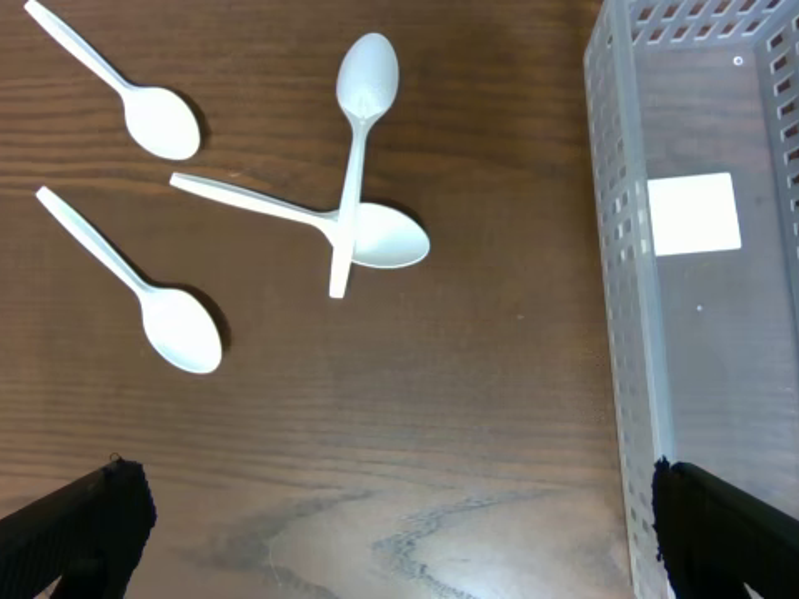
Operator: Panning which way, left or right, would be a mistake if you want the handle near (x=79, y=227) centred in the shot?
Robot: right
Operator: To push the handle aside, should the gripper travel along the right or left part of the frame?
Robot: left
